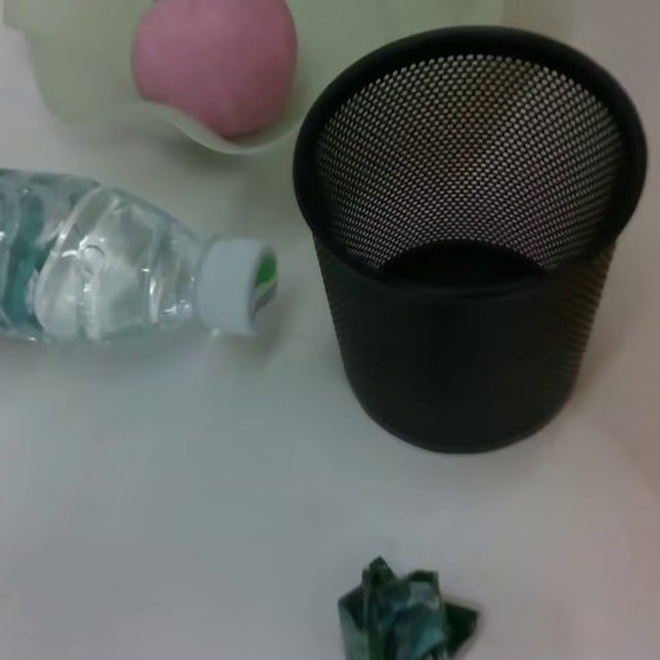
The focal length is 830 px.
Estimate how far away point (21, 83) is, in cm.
39.8
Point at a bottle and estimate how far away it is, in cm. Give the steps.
Location: (39, 270)
Edge pixels: (40, 342), (60, 175)
Apparent span = √((60 - 40)² + (342 - 175)²) = 168 px
Actual span ≈ 5.8 cm
Distance from the camera = focal length × actual span / apparent span = 830 × 5.8 / 168 = 28.7 cm
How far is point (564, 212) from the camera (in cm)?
24.5
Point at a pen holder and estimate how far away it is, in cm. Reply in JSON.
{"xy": [468, 234], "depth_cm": 29.2}
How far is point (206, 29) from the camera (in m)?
0.308
